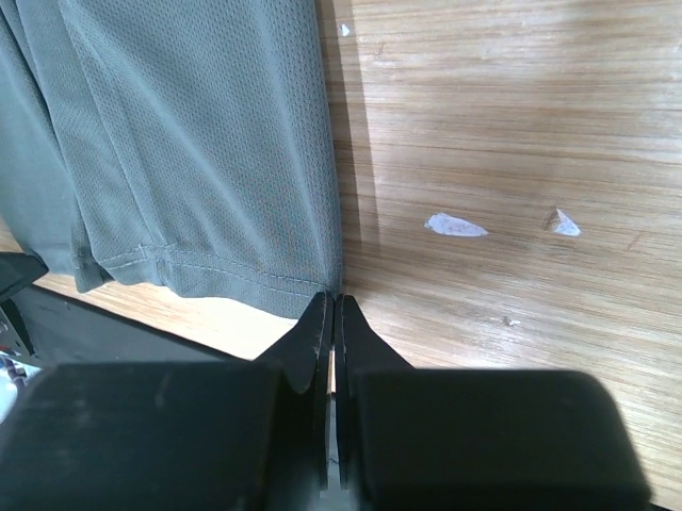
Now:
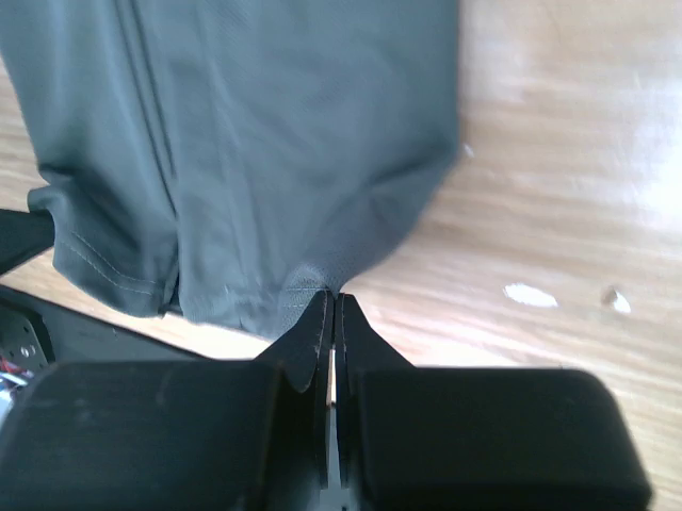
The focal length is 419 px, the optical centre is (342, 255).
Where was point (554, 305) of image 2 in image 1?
[486, 236]
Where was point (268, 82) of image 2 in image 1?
out of view
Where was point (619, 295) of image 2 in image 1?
[564, 216]
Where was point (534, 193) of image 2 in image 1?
[437, 82]
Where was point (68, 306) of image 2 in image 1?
hidden
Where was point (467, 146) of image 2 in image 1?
[343, 25]
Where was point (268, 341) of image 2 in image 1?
[195, 304]
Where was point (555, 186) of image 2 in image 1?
[462, 68]
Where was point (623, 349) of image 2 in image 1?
[579, 291]
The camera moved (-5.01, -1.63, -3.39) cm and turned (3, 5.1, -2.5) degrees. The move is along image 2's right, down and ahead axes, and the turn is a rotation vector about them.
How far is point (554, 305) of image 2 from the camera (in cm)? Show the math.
Match in image 1: (486, 236)
Lens distortion: small
Corrected for the turn = (486, 236) rotated by (-3, -5.1, 2.5) degrees = (446, 263)
Parallax in x = 446 - 554 = -108 px
Pixels from centre = 446 - 342 = 104 px
Depth = (focal length · move right - pixels from centre · move ahead) / parallax = (419 · (-5.01) - 104 · (-3.39)) / (-108) = (-2099.19 - (-352.56)) / (-108) = -1746.63 / (-108) = 16.2 cm
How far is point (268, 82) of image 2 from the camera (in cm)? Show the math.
Match in image 1: out of view, so can't triangulate
Depth by eye ≈ 16.4 cm
